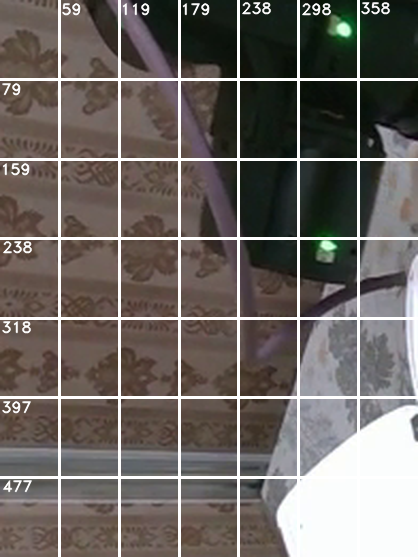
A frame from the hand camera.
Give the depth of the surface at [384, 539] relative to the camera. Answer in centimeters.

6.5 centimeters

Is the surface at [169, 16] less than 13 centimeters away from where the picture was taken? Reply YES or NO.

NO

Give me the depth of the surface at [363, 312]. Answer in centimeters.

71.5 centimeters

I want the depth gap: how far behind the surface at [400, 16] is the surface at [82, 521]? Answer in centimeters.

49.8 centimeters

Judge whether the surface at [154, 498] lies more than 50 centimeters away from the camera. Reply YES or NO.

YES

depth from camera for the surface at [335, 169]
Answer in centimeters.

33.7 centimeters

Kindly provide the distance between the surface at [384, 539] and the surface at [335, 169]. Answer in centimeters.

28.2 centimeters

